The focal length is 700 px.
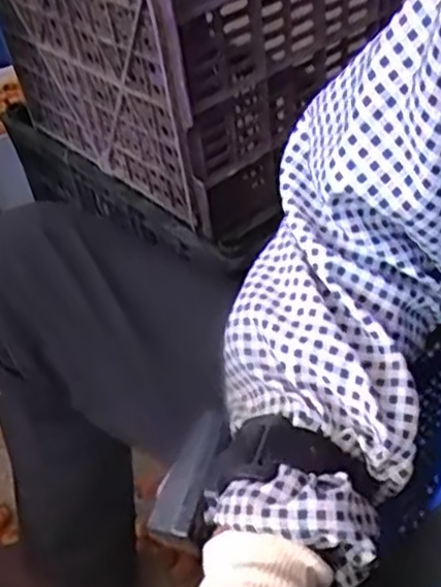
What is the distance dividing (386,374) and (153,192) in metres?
0.475

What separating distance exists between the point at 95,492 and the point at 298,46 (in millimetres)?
458

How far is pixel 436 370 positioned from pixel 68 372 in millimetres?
248

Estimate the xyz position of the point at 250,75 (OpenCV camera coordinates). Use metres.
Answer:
(0.029, -0.211, 0.663)

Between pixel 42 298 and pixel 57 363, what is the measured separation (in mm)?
46

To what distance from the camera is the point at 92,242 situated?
1.684 ft

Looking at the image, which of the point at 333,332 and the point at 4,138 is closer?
the point at 333,332

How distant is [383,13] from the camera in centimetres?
72.8

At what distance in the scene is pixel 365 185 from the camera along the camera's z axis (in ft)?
1.060

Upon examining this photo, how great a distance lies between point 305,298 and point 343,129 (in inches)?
3.40

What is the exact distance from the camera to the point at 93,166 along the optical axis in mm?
853

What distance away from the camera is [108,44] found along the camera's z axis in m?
0.654

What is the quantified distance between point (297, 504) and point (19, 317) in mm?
256

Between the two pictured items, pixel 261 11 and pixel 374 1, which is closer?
pixel 261 11

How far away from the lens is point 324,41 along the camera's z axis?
0.702 m

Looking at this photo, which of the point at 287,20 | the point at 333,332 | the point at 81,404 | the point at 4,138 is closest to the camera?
the point at 333,332

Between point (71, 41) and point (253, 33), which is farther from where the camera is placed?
point (71, 41)

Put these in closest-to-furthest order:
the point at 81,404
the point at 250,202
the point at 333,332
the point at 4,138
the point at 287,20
the point at 333,332 < the point at 81,404 < the point at 287,20 < the point at 250,202 < the point at 4,138

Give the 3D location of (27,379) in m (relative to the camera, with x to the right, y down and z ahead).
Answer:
(-0.133, 0.059, 0.489)

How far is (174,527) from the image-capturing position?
1.147ft

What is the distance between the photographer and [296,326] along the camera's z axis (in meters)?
0.344

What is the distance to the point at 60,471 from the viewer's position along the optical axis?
0.544 m

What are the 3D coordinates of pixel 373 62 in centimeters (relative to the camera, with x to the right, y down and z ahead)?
(7.0, -10.6, 31.1)
